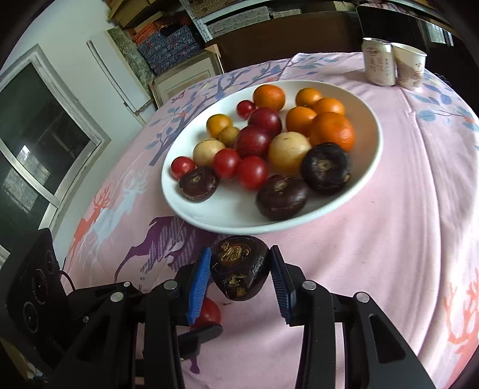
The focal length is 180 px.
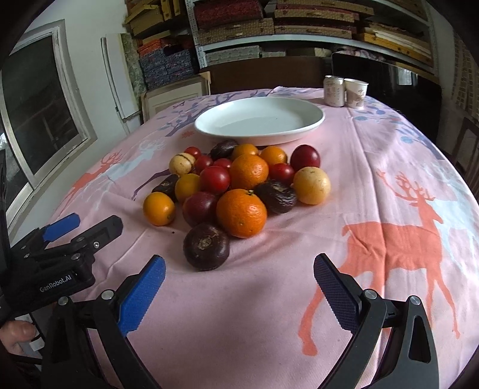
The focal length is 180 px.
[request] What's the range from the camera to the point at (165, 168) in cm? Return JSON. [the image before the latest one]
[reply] {"estimate_cm": 21.4}
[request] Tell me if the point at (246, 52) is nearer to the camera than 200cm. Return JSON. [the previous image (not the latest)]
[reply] {"estimate": true}
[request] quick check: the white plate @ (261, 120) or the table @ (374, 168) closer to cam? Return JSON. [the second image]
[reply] {"estimate": "table"}
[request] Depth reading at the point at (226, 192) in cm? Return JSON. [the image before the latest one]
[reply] {"estimate_cm": 18.9}
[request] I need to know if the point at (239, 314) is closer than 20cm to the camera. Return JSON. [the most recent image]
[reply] {"estimate": true}
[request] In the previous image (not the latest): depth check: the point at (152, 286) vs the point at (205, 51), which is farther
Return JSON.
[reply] {"estimate": "point at (205, 51)"}
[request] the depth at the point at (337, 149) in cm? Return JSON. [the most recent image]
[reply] {"estimate_cm": 26.0}
